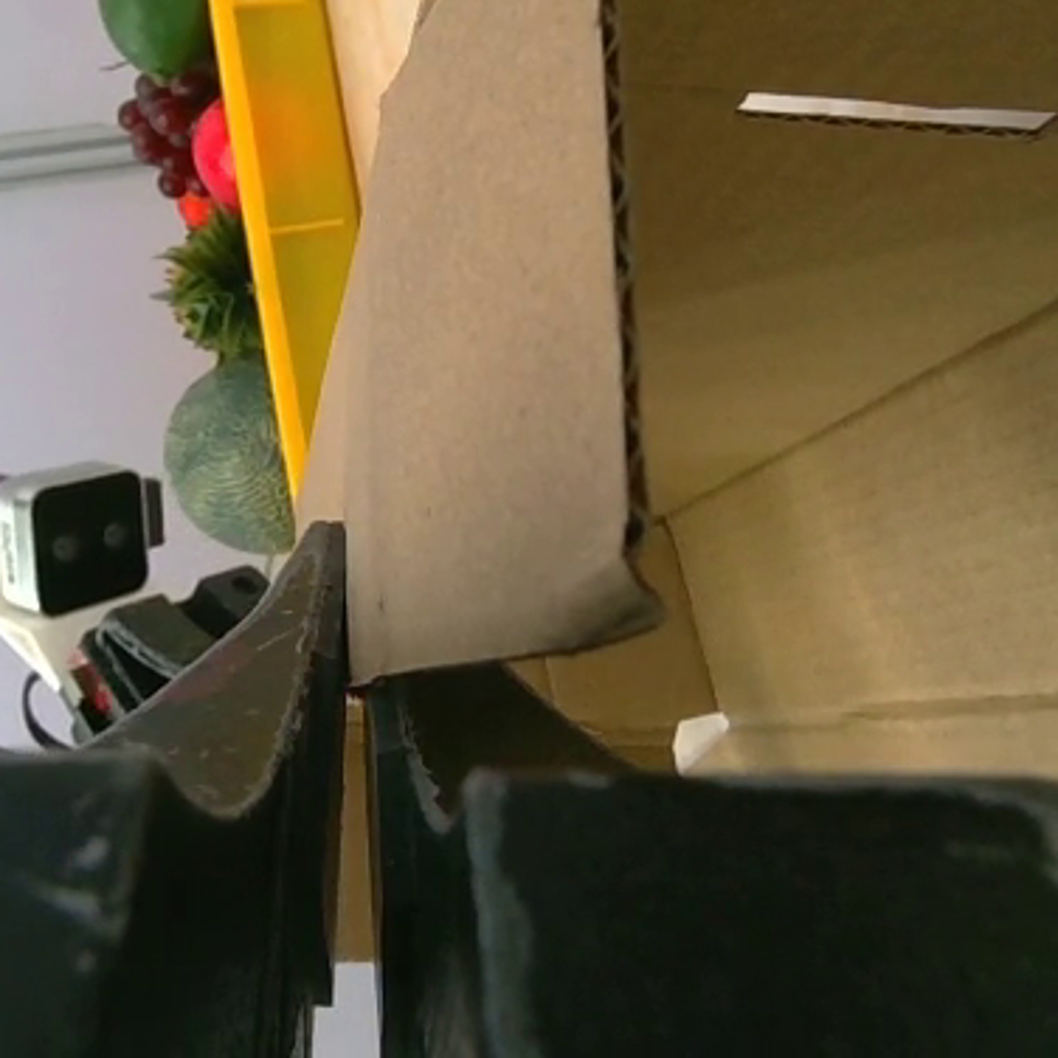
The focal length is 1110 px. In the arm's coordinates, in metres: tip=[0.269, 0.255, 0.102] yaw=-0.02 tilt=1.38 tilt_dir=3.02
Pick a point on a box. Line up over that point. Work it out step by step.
Box: pixel (890, 398)
Going straight down, the gripper lands at: (955, 453)
Error right in the image ~ -0.017 m
Error up in the image ~ -0.004 m
Image right, in the arm's axes = (cos(yaw), sin(yaw)) = (cos(-0.02), sin(-0.02)) = (1.000, -0.020)
Image up, in the arm's axes = (-sin(yaw), cos(yaw)) = (0.020, 1.000)
Move = error right * image right + error up * image up = -0.017 * (1.000, -0.020) + (-0.004) * (0.020, 1.000) = (-0.017, -0.004) m
New position = tip + move = (0.269, 0.255) + (-0.017, -0.004) = (0.252, 0.251) m
Distance to move = sqrt((-0.017)**2 + (-0.004)**2) = 0.017 m
Already lined up (within 0.02 m)? 0.017 < 0.02, so yes
